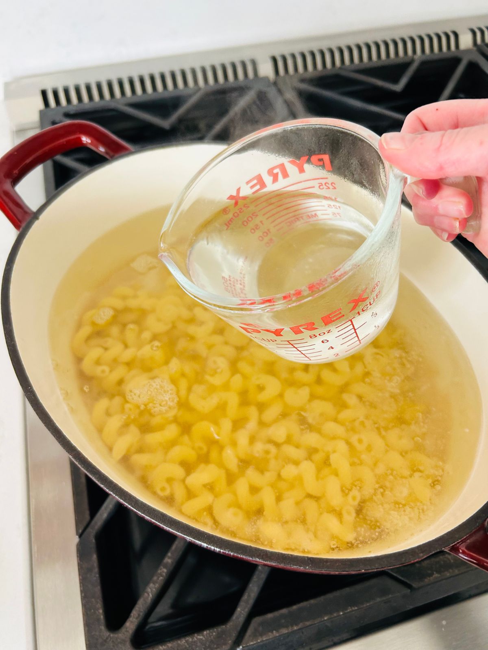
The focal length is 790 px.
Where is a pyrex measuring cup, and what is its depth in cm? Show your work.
Position in the image: (292, 237)
Edge pixels: (232, 146), (364, 344)
Span in the image = sqrt((364 - 232)**2 + (344 - 146)**2) = 238 px
True span ~ 10.0 cm
Distance = focal length * true span / span in the image = 790 * 10.0 / 238 = 33.2 cm
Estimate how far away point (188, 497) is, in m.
0.319
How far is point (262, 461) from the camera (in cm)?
32.7
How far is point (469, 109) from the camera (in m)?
0.310
